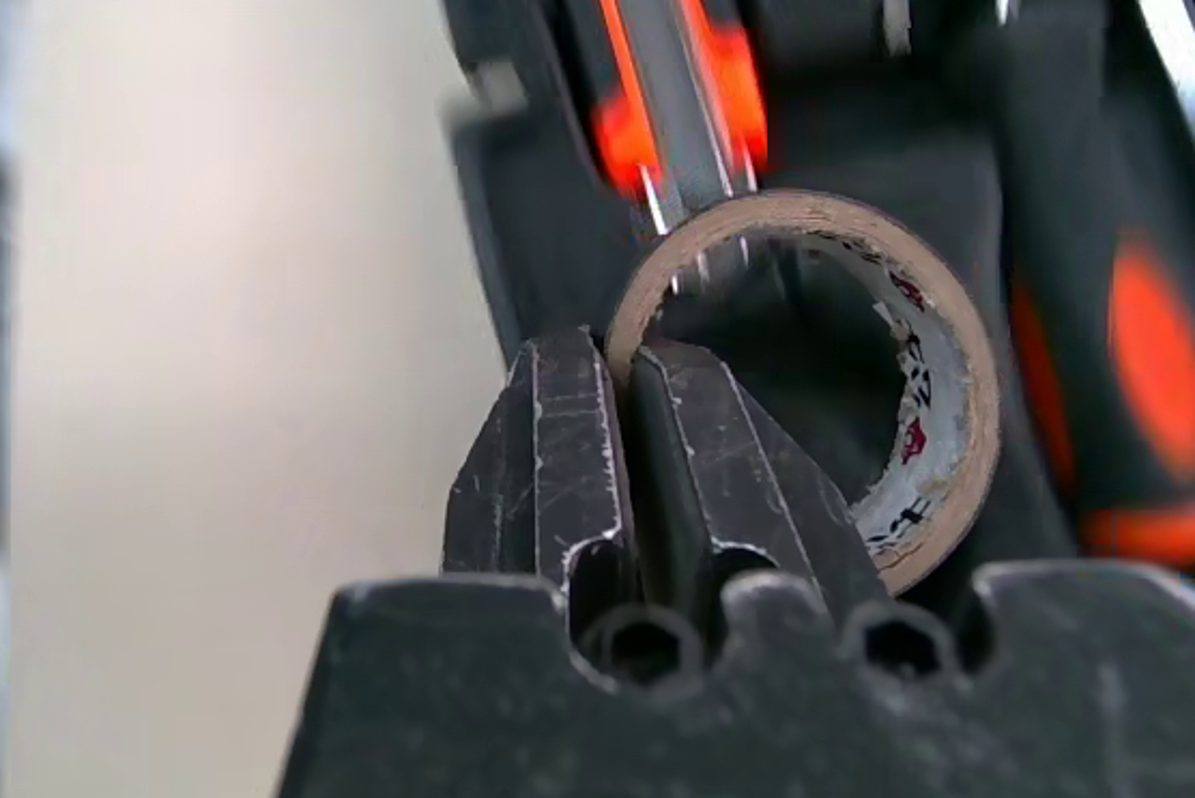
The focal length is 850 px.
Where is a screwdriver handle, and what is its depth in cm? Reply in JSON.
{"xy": [1116, 328], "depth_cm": 12.6}
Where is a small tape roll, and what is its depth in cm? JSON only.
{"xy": [916, 510], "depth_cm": 9.9}
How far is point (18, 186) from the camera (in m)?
0.18
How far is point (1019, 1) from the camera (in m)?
0.14
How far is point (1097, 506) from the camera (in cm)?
12.5
